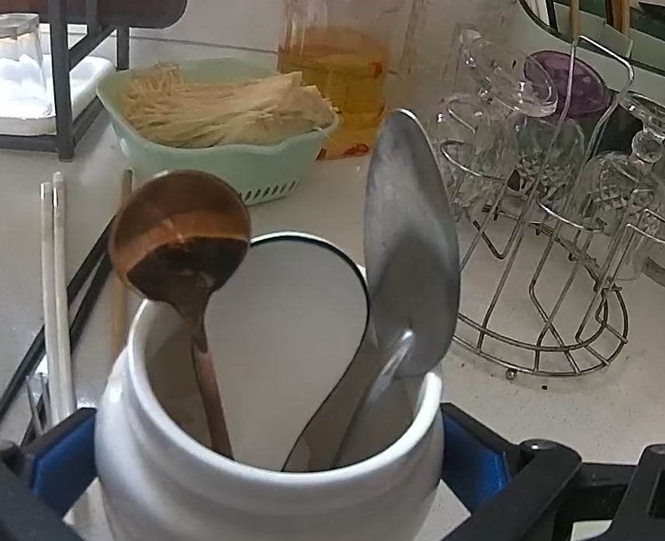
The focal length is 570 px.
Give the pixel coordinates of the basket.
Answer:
(226, 155)

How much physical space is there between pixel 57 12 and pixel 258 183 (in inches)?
7.03

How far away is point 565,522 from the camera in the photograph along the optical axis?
3.37 inches

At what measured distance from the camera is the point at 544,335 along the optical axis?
0.320 metres

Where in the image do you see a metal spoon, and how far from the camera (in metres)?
[410,242], 0.103 metres

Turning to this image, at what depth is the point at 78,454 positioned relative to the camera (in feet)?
0.331

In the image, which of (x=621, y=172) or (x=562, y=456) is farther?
(x=621, y=172)

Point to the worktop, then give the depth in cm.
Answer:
(604,436), 27.7 cm

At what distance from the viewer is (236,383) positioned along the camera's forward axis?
11.5 centimetres

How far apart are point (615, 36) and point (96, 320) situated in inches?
16.74

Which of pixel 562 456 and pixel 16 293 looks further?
pixel 16 293

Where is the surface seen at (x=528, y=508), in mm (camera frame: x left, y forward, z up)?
(-28, 72, -33)

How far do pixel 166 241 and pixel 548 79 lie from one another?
0.922 feet

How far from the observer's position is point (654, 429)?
0.285 m

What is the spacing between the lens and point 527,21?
38.2 cm

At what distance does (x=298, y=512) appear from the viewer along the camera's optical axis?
0.083 meters

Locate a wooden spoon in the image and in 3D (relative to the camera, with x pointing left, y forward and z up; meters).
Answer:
[181, 242], at (0.025, 0.095, 0.005)

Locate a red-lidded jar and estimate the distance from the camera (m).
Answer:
(344, 32), 0.405 m

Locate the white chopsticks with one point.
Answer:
(53, 265)

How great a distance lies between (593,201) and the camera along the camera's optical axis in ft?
1.145

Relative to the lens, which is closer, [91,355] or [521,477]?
[521,477]

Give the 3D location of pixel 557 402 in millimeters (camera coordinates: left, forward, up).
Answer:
(-124, 291, -70)

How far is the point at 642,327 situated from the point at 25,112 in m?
0.496
